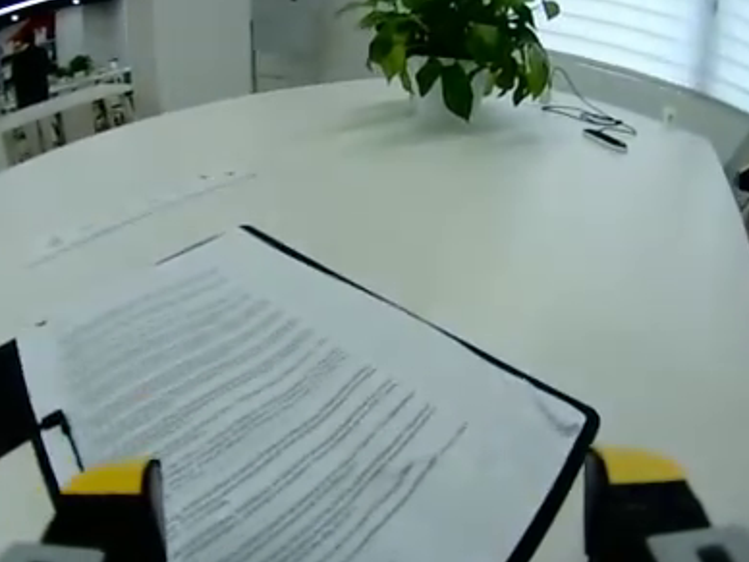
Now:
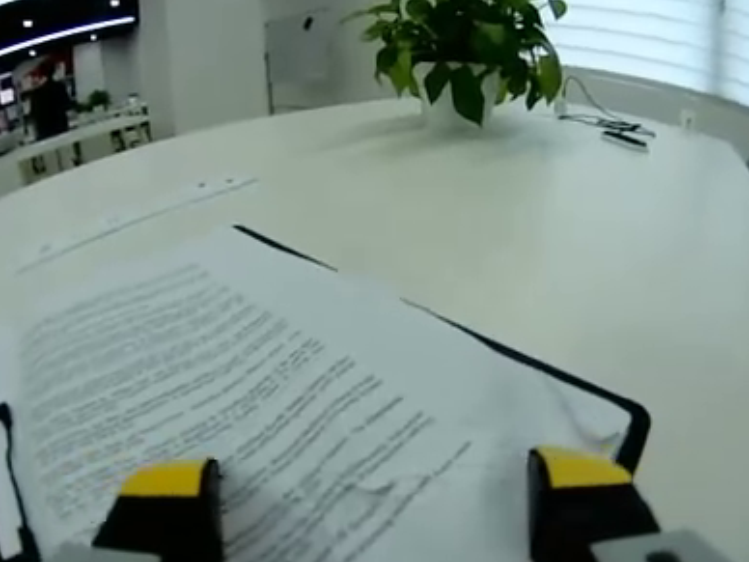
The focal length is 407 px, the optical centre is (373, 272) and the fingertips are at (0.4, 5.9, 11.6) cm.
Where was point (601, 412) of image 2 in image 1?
[567, 412]
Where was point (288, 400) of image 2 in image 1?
[322, 399]
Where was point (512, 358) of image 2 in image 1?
[500, 367]
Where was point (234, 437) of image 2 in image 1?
[276, 428]
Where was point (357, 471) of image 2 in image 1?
[384, 456]
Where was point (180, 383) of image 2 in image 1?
[222, 382]
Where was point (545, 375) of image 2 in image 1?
[524, 382]
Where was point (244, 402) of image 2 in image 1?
[282, 399]
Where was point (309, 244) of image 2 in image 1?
[317, 248]
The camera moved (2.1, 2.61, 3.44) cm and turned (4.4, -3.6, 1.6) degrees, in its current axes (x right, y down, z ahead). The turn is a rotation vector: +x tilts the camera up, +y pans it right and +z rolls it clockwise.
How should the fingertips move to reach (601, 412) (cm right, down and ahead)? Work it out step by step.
Same point in image 1: (567, 412)
Lens distortion: large, but it has little effect on this depth
With the camera's turn undone = (567, 412) rotated by (-4.4, 3.6, -1.6) degrees = (611, 447)
Parallax in y = 447 - 412 = 35 px
Pixels from centre = 447 - 272 = 175 px
Depth = (focal length × move down - pixels from centre × move ahead) / parallax = (407 × 2.61 - 175 × 3.44) / 35 = (1062.27 - 602) / 35 = 460.27 / 35 = 13.2 cm
Right of the camera ≈ 8.8 cm
Down from the camera ≈ 5.3 cm
From the fingertips = (right, down, depth) - fingertips = (8.8, 5.3, 13.2) - (0.4, 5.9, 11.6) = (8.4, -0.6, 1.6) cm
If I closed now, would that point be between the fingertips? no
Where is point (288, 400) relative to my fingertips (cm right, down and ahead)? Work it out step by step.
Same point in image 1: (322, 399)
Lens distortion: small
With the camera's turn undone = (322, 399) rotated by (-4.4, 3.6, -1.6) degrees = (351, 434)
Parallax in x = 351 - 288 = 63 px
Pixels from centre = 351 - 373 = -22 px
Depth = (focal length × move right - pixels from centre × move ahead) / parallax = (407 × 2.1 - (-22) × 3.44) / 63 = (854.7 - (-75.68)) / 63 = 930.38 / 63 = 14.8 cm
Right of the camera ≈ -3.2 cm
Down from the camera ≈ 4.9 cm
From the fingertips = (right, down, depth) - fingertips = (-3.2, 4.9, 14.8) - (0.4, 5.9, 11.6) = (-3.6, -1.0, 3.2) cm
If I closed now, would that point be between the fingertips? no
